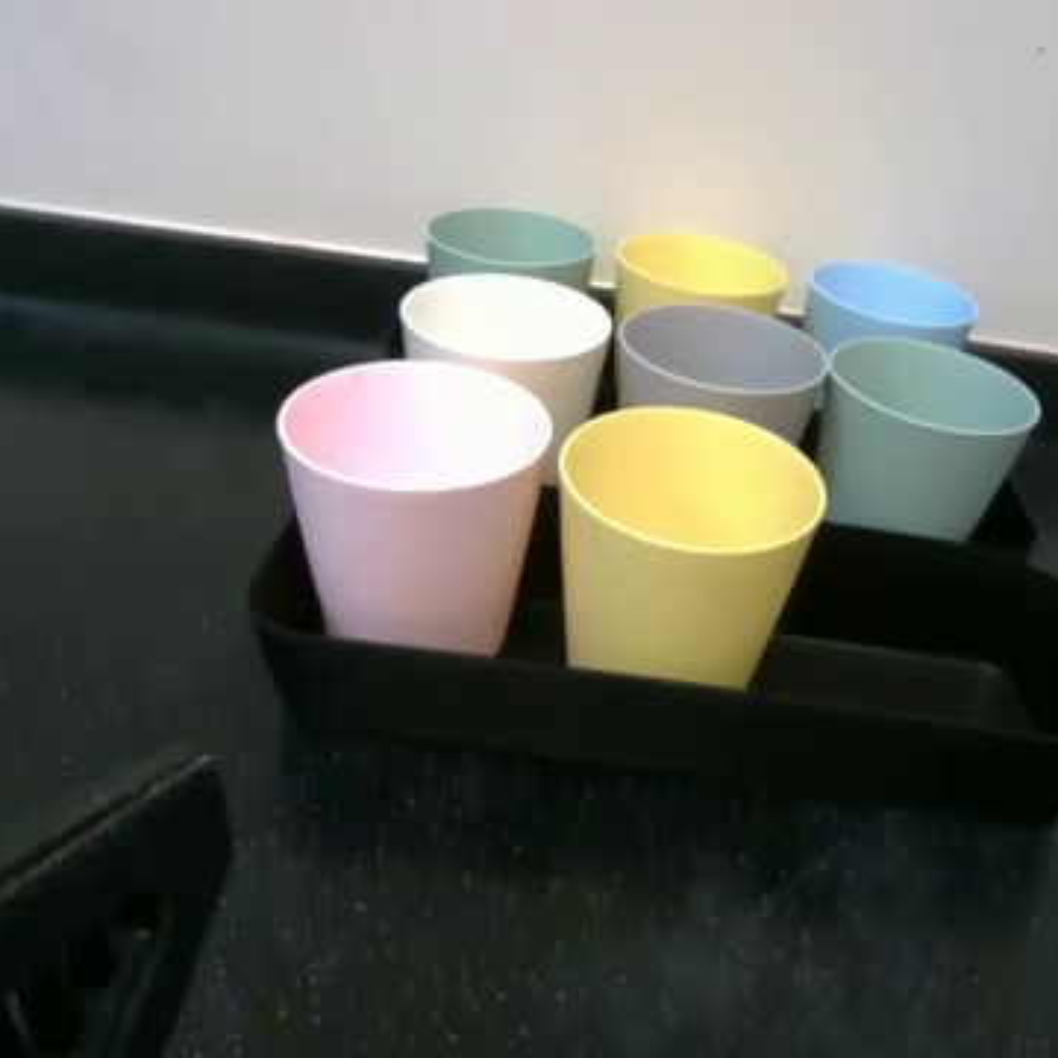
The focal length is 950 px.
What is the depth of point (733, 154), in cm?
47.3
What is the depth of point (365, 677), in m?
0.273
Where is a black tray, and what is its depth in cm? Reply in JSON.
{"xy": [938, 695], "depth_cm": 34.6}
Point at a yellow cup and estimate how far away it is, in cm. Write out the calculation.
Location: (692, 509)
Edge pixels: (665, 678), (701, 413)
Span in pixels = sqrt((701 - 665)**2 + (678 - 413)**2) = 267 px
Real span ~ 8.8 cm
Distance = focal length * real span / span in pixels = 950 * 8.8 / 267 = 31.3 cm
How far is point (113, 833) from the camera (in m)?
0.083
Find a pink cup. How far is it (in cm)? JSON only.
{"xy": [409, 436], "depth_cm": 31.1}
